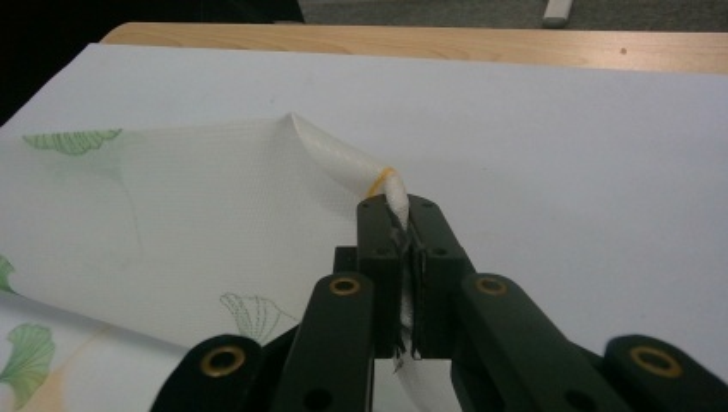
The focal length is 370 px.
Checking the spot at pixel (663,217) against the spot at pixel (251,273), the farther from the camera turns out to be the spot at pixel (251,273).
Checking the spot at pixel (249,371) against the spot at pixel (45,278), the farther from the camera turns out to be the spot at pixel (45,278).
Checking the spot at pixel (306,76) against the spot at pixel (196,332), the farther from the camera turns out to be the spot at pixel (306,76).
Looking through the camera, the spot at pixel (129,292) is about 20 cm away.
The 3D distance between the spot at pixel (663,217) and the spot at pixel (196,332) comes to 22 cm.
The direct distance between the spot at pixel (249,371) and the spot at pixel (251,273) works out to 14 cm.
